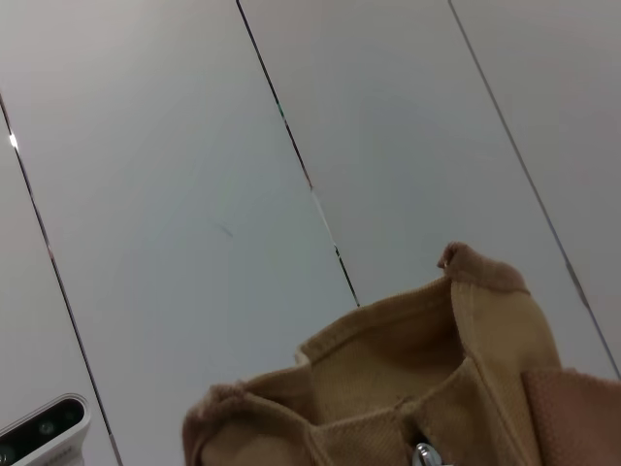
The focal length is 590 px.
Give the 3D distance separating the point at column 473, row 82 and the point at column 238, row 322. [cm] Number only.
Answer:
45.7
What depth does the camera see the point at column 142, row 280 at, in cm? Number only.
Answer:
80.4
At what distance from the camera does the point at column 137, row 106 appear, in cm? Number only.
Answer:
86.6
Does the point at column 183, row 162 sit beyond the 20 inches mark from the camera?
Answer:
yes
